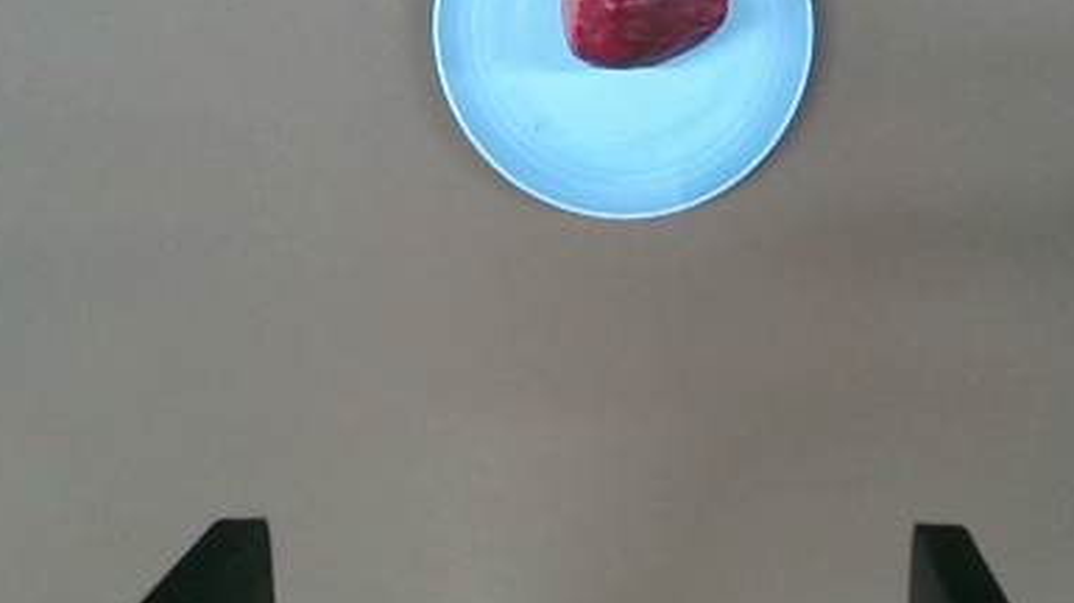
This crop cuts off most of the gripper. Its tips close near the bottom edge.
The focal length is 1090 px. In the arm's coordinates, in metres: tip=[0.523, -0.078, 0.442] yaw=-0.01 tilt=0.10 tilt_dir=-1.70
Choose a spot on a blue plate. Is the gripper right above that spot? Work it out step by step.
Blue plate: at (654, 140)
Going straight down, the gripper lands at: (649, 144)
Offset right in the image ≈ 0.003 m
Offset up in the image ≈ 0.002 m
Image right, in the arm's axes = (cos(yaw), sin(yaw)) = (cos(-0.01), sin(-0.01)) = (1.000, -0.010)
Image up, in the arm's axes = (-sin(yaw), cos(yaw)) = (0.010, 1.000)
Move = offset right × image right + offset up × image up = 0.003 × (1.000, -0.010) + 0.002 × (0.010, 1.000) = (0.003, 0.002) m
New position = tip + move = (0.523, -0.078) + (0.003, 0.002) = (0.526, -0.076) m
Length of the move = √(0.003² + 0.002²) = 0.004 m
Lined up (within 0.02 m)? 0.004 < 0.02, so yes
